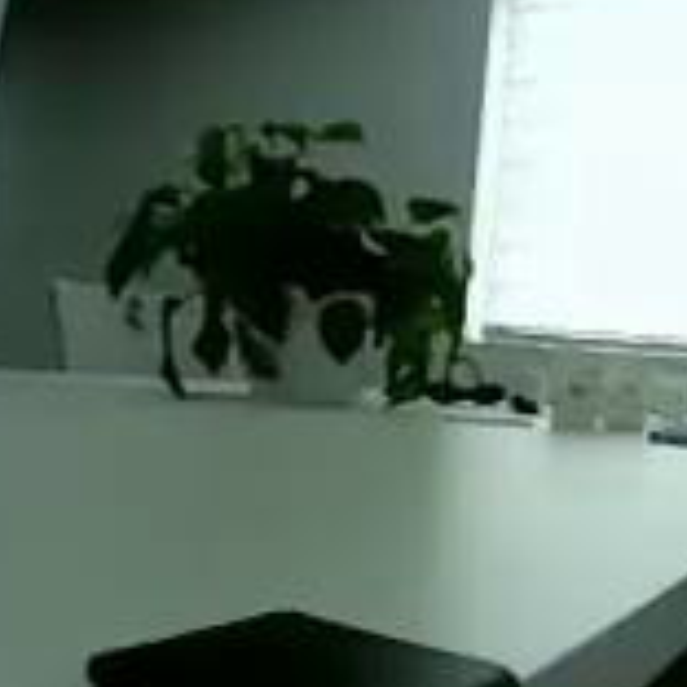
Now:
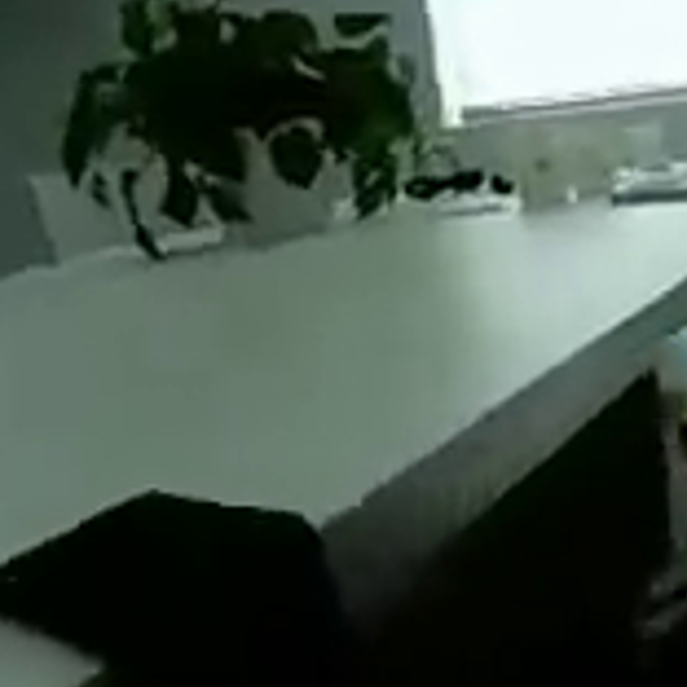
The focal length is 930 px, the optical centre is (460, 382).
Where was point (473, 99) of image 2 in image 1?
[497, 316]
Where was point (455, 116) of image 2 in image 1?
[477, 330]
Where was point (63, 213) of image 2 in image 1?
[86, 327]
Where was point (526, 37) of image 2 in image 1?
[571, 264]
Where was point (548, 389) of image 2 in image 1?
[672, 597]
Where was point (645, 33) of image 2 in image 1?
[680, 282]
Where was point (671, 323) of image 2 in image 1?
out of view
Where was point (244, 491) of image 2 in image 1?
[387, 638]
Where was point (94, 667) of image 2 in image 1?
out of view
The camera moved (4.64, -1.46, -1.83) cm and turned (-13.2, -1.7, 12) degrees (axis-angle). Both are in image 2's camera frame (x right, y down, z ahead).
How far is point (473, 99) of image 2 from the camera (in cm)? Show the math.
In image 1: (497, 316)
Lens distortion: too large to triangulate
Estimated depth: about 257.4 cm
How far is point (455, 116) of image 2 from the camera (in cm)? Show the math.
In image 1: (477, 330)
Lens distortion: too large to triangulate
Estimated depth: about 259.2 cm
